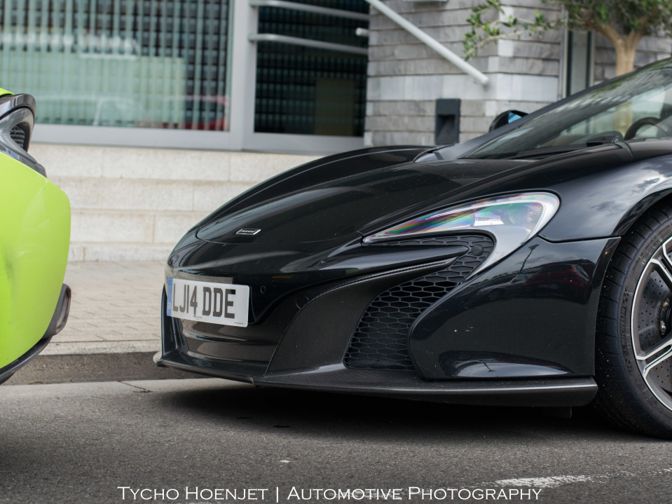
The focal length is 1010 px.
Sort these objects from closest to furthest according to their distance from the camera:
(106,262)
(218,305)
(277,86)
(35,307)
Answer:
1. (35,307)
2. (218,305)
3. (106,262)
4. (277,86)

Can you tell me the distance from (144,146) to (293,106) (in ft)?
5.75

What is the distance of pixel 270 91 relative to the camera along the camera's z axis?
10.7 metres

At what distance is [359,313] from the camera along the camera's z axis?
2991mm

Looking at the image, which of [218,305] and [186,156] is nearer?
[218,305]

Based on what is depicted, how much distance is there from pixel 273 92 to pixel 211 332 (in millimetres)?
7705

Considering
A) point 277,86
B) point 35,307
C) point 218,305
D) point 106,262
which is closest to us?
point 35,307

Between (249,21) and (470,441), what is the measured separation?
788 cm

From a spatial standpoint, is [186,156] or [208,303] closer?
[208,303]

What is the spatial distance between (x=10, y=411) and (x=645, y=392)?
2.16 metres

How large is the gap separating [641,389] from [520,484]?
62cm

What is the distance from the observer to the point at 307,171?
13.5 feet

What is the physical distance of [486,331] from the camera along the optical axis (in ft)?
9.76

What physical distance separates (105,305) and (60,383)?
1383 millimetres

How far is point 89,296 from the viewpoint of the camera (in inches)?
235

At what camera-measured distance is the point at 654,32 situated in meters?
9.99

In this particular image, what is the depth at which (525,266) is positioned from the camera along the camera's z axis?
9.77ft

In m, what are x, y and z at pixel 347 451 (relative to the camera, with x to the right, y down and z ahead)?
(0.03, 0.60, 3.06)

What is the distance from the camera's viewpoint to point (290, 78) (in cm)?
1085

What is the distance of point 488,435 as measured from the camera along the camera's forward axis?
10.9 ft

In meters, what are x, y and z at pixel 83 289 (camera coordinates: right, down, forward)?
(-1.55, 0.23, 6.23)

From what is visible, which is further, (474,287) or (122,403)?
(122,403)

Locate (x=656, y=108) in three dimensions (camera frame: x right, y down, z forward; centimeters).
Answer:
(128, -57, 405)
